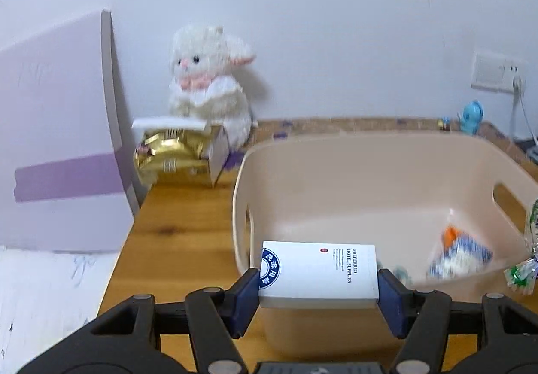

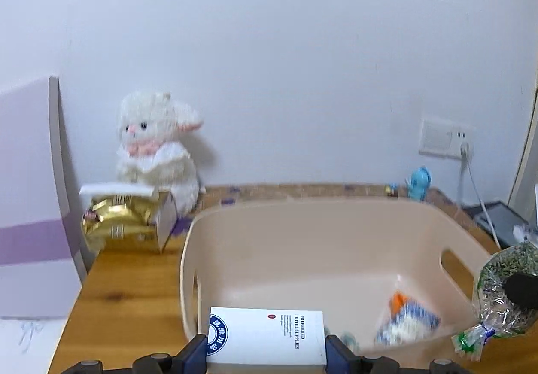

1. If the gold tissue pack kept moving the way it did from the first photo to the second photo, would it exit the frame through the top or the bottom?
the bottom
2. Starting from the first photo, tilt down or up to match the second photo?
up
